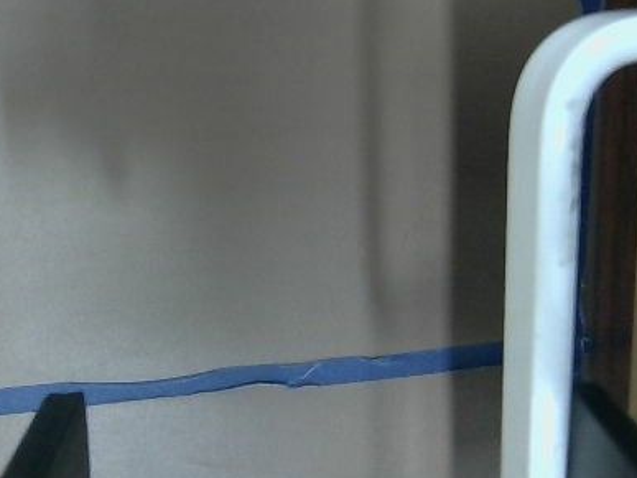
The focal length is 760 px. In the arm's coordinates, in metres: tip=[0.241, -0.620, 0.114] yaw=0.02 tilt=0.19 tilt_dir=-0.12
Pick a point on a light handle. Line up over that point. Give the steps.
Light handle: at (544, 276)
Where the gripper would land: (233, 248)
Error right in the picture ≈ 0.038 m
Error up in the picture ≈ 0.033 m (measured parallel to the ground, though from here the point appears below the landing spot)
Picture right, in the arm's axes = (cos(yaw), sin(yaw)) = (cos(0.02), sin(0.02)) = (1.000, 0.020)
Picture up, in the arm's axes = (-sin(yaw), cos(yaw)) = (-0.020, 1.000)
Move = error right × picture right + error up × picture up = 0.038 × (1.000, 0.020) + 0.033 × (-0.020, 1.000) = (0.037, 0.034) m
New position = tip + move = (0.241, -0.620) + (0.037, 0.034) = (0.278, -0.586) m
Distance to move = √(0.037² + 0.034²) = 0.050 m
Lined up to begin with (within 0.02 m)? 0.050 ≥ 0.02, so no
